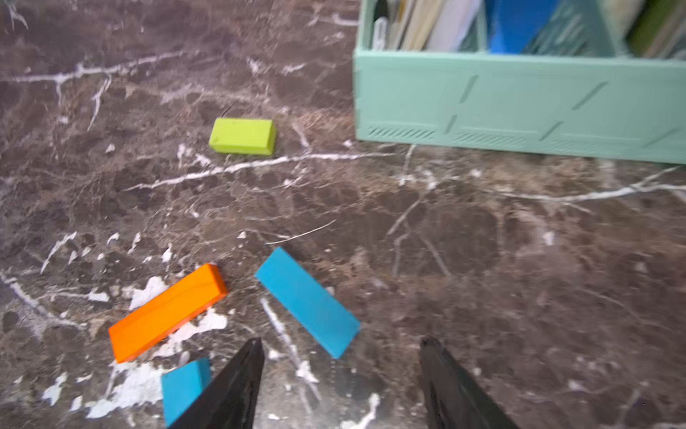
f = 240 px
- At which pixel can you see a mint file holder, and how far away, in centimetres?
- (x=520, y=103), 17.8 centimetres
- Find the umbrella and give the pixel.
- This photo doesn't show any umbrella.
